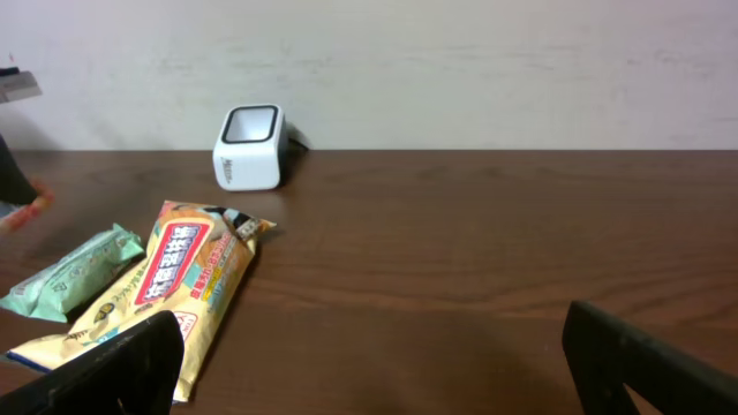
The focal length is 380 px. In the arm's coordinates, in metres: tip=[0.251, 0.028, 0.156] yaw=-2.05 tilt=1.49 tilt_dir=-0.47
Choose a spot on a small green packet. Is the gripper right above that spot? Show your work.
Small green packet: at (42, 299)
Where the gripper would land: below the picture
Gap right in the picture: about -0.284 m
Gap up in the picture: about 0.168 m
Picture right, in the arm's axes = (cos(yaw), sin(yaw)) = (cos(-2.05), sin(-2.05)) = (-0.461, -0.887)
Picture up, in the arm's axes = (-sin(yaw), cos(yaw)) = (0.887, -0.461)
Move = gap right * picture right + gap up * picture up = -0.284 * (-0.461, -0.887) + 0.168 * (0.887, -0.461) = (0.280, 0.174) m
Goal = tip + move = (0.251, 0.028) + (0.280, 0.174) = (0.531, 0.202) m
Length of the move = sqrt(0.280^2 + 0.174^2) = 0.330 m
Lined up (within 0.02 m)? 0.330 >= 0.02, so no
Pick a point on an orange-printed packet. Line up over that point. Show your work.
Orange-printed packet: at (182, 281)
Where the gripper would land: below the picture
Gap right in the picture: about -0.158 m
Gap up in the picture: about 0.167 m
Picture right, in the arm's axes = (cos(yaw), sin(yaw)) = (cos(-2.05), sin(-2.05)) = (-0.461, -0.887)
Picture up, in the arm's axes = (-sin(yaw), cos(yaw)) = (0.887, -0.461)
Move = gap right * picture right + gap up * picture up = -0.158 * (-0.461, -0.887) + 0.167 * (0.887, -0.461) = (0.221, 0.063) m
Goal = tip + move = (0.251, 0.028) + (0.221, 0.063) = (0.472, 0.091) m
Length of the move = sqrt(0.221^2 + 0.063^2) = 0.230 m
Lined up before the move (within 0.02 m)? 0.230 >= 0.02, so no
